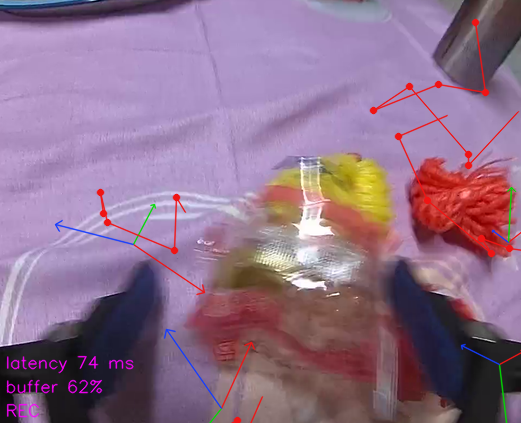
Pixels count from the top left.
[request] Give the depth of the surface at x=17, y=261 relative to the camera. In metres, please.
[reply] 0.118
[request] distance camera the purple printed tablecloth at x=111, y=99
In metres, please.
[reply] 0.175
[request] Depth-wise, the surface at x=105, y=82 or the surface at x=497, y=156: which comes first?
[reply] surface at x=105, y=82
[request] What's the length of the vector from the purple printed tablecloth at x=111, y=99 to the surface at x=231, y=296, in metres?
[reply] 0.138
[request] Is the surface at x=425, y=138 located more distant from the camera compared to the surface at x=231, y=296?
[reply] Yes.
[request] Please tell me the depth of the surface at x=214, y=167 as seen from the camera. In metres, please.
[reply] 0.165
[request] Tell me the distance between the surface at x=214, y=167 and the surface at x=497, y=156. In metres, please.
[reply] 0.239
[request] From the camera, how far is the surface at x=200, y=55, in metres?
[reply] 0.212
